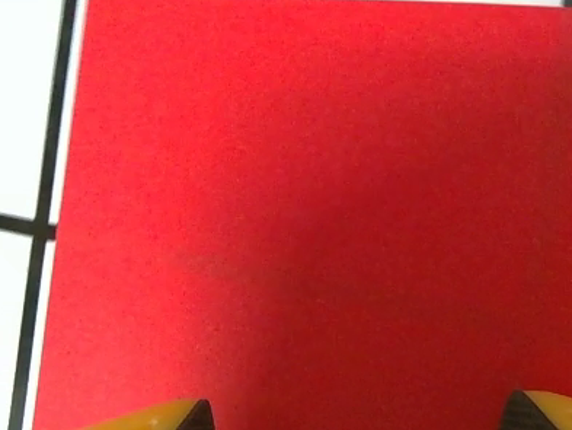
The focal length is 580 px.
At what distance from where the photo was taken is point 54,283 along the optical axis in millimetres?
126

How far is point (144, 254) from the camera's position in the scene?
11.8cm

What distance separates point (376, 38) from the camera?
0.099 metres

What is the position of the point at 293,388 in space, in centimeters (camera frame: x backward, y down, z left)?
(-10.5, 3.1, -0.1)

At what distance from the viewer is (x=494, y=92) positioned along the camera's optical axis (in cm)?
9.1

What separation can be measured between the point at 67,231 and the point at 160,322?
1.14 inches

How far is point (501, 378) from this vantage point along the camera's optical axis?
0.296 ft

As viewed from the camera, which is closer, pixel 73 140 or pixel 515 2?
pixel 515 2

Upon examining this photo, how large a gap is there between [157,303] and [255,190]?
0.030 m

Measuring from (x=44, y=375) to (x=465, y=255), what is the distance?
9.2 centimetres

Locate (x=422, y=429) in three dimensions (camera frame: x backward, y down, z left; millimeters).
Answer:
(-95, 36, -23)

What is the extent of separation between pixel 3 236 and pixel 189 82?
0.183ft

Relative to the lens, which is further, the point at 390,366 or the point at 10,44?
the point at 10,44

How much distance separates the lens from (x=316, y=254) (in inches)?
4.06

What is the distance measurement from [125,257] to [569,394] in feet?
0.281

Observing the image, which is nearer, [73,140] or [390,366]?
[390,366]

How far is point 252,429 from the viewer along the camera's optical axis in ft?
0.354

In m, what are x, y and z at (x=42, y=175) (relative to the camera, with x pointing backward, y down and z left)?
(-0.128, -0.008, 0.051)

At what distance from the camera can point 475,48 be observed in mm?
92

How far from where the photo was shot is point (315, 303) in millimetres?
103
